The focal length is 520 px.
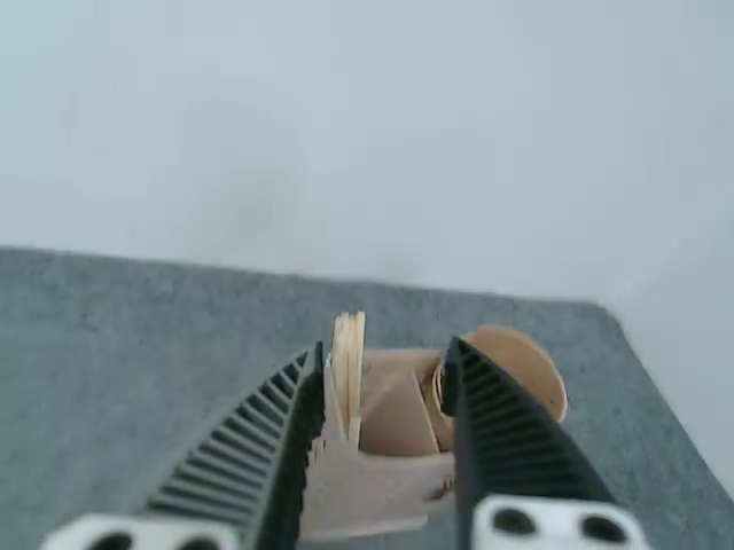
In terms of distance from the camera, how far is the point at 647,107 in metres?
0.528

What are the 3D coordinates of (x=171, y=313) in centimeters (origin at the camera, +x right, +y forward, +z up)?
(-17.9, 47.9, -3.4)

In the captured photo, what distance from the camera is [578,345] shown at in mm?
709

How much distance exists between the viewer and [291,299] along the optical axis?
553 mm

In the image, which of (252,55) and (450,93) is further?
(450,93)

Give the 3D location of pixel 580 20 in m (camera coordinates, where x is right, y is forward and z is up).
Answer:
(0.180, 0.433, 0.213)

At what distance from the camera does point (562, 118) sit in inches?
20.07

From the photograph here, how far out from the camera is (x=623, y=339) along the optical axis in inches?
30.04

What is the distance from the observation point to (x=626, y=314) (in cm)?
79.0

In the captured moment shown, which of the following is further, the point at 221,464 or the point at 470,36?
the point at 470,36

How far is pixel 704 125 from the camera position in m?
0.567

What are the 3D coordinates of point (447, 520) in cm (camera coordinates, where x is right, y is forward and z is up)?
(7.2, 45.5, -21.4)

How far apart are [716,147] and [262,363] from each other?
0.565 metres

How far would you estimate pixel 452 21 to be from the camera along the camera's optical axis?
1.328 ft

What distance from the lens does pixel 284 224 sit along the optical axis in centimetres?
52.4

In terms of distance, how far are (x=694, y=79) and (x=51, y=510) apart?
66.0 centimetres

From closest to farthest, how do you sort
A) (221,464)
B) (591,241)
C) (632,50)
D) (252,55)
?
1. (221,464)
2. (252,55)
3. (632,50)
4. (591,241)

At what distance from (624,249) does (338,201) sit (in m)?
0.430

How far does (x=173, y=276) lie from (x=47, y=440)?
18.7 cm

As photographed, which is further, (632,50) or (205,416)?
(632,50)

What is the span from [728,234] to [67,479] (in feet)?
2.537

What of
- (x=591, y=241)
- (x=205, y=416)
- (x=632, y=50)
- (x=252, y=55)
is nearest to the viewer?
(x=252, y=55)

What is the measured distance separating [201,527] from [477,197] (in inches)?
20.72
